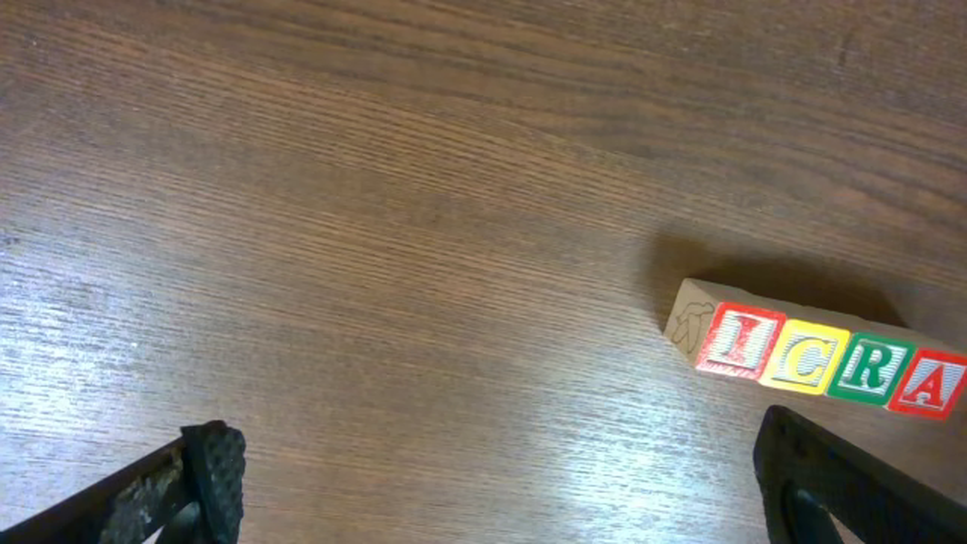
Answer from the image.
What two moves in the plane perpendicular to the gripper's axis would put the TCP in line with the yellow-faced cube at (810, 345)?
right: 13.3 cm, then down: 4.0 cm

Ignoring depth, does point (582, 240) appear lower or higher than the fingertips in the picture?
higher

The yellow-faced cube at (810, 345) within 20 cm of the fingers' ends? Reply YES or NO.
YES

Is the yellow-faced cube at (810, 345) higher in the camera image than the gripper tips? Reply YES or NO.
YES

